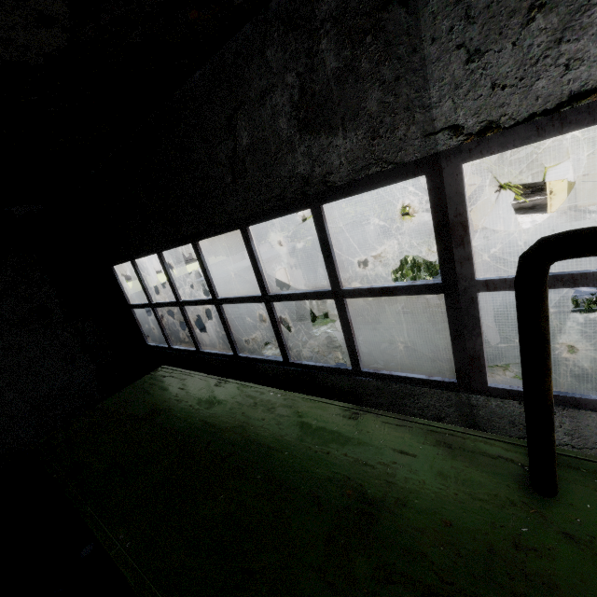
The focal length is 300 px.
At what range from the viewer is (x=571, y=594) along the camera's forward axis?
1370mm

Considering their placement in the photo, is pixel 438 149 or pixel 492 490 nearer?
pixel 492 490

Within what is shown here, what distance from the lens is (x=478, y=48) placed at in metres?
2.19

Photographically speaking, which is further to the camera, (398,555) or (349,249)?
(349,249)

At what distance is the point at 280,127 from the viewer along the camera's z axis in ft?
11.0

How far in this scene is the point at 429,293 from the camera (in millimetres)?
3131

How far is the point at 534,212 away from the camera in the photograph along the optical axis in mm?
21125

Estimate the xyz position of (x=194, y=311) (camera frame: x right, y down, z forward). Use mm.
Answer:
(-5123, 620, 14703)

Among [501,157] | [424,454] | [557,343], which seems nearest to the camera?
[424,454]

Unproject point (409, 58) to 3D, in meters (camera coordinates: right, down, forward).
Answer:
(0.90, -1.96, 2.44)

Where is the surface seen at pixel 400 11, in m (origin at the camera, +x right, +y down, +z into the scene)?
(0.81, -2.27, 2.36)

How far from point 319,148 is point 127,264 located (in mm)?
89114

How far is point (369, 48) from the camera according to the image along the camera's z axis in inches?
101

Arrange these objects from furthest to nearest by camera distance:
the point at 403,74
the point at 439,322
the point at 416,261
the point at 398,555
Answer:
the point at 416,261, the point at 439,322, the point at 403,74, the point at 398,555

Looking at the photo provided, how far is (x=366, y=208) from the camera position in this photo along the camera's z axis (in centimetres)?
786

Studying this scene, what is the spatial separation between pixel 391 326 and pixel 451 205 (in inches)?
361

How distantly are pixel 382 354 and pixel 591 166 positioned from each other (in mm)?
19255

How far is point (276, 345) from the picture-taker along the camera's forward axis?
12719 millimetres

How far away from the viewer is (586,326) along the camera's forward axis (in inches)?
320

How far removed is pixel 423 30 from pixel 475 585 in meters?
3.62

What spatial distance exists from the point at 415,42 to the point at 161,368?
5640mm

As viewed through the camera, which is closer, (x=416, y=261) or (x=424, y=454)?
(x=424, y=454)

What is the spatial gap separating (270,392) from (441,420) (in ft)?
6.90
